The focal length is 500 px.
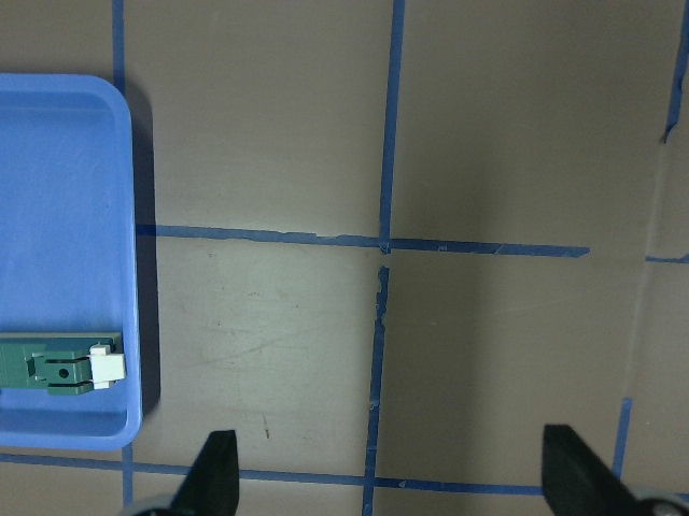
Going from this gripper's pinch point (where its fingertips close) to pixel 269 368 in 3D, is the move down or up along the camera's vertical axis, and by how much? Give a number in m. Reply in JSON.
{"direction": "down", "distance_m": 0.046}

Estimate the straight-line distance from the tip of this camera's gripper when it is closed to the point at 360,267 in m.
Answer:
0.30

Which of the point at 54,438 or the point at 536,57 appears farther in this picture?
the point at 54,438

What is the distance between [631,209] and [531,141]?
4.34 inches

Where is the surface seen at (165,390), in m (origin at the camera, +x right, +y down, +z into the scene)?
(-0.177, 0.127, 0.485)

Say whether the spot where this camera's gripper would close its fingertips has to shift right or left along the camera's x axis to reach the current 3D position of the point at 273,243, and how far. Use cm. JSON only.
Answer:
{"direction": "left", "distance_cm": 8.0}

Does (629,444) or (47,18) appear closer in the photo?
(47,18)

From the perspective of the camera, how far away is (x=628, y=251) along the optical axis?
453 mm

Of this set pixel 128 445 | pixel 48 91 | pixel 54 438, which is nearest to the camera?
pixel 48 91

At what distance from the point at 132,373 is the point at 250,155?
22.2 centimetres

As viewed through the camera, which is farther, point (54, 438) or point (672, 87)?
point (54, 438)

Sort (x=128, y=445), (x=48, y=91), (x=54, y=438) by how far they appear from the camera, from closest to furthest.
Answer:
(x=48, y=91) < (x=54, y=438) < (x=128, y=445)

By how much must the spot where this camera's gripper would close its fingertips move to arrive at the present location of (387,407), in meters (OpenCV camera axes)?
(0.026, 0.086, 0.323)

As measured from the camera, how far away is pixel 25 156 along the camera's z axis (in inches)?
17.72

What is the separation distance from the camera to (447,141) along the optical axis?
441 millimetres

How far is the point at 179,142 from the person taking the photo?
44.6 centimetres

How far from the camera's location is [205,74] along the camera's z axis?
436mm

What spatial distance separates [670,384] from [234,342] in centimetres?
41.7

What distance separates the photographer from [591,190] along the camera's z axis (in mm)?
445

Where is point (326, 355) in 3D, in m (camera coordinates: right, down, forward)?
(-0.020, 0.091, 0.476)

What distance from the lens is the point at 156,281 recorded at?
467 mm

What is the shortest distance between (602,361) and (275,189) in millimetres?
346

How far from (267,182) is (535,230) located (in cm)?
24.6

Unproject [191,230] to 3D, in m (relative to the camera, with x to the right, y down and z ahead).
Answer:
(-0.144, -0.027, 0.459)

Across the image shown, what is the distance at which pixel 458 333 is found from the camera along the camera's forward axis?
18.49 inches

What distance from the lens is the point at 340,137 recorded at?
0.44m

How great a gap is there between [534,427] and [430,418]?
3.99 inches
